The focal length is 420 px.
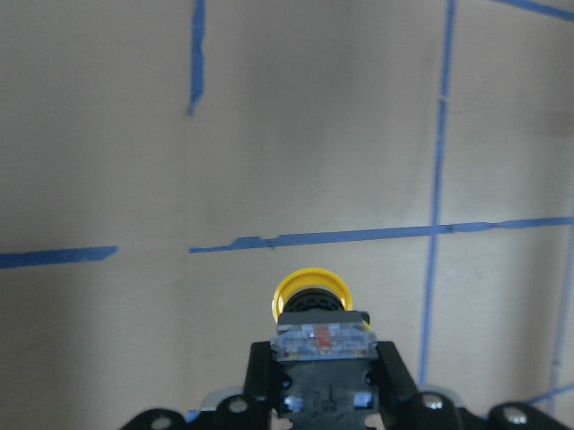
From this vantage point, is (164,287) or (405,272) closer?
(164,287)

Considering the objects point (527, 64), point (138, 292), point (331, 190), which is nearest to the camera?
point (138, 292)

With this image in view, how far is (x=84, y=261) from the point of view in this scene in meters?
0.30

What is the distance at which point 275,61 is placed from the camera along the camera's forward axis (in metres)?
0.34

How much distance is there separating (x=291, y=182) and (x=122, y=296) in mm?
164

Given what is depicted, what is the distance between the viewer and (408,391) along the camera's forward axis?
11.9cm

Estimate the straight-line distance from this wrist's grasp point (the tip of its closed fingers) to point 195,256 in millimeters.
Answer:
196

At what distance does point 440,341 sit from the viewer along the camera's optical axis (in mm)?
463

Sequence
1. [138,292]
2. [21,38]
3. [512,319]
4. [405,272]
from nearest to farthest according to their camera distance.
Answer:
1. [21,38]
2. [138,292]
3. [405,272]
4. [512,319]

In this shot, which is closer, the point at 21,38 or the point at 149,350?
the point at 21,38

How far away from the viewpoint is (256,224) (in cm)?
35.2

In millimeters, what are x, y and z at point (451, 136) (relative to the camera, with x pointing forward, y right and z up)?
(431, 168, 83)

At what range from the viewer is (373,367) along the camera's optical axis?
13.6 cm

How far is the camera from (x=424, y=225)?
0.43 metres

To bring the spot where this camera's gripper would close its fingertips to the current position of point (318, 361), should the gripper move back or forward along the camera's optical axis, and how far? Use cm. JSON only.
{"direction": "back", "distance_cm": 2.7}

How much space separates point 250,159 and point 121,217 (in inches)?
4.32

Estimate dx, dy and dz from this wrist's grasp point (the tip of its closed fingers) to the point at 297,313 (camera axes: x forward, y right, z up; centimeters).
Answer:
(0.1, -0.9, 2.0)

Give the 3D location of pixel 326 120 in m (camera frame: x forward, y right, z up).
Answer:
(0.369, 0.033, 0.085)

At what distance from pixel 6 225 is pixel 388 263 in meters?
0.32

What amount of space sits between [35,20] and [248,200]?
19.1 centimetres

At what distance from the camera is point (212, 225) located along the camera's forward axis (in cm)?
33.7

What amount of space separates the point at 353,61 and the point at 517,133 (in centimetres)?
22.7

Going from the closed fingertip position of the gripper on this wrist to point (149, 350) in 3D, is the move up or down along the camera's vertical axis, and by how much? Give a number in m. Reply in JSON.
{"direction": "down", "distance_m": 0.048}

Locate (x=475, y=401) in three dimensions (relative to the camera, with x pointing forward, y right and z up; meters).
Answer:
(0.502, 0.225, -0.224)

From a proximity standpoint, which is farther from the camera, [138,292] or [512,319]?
[512,319]

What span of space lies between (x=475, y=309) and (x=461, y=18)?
0.32 m

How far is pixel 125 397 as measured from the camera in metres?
0.32
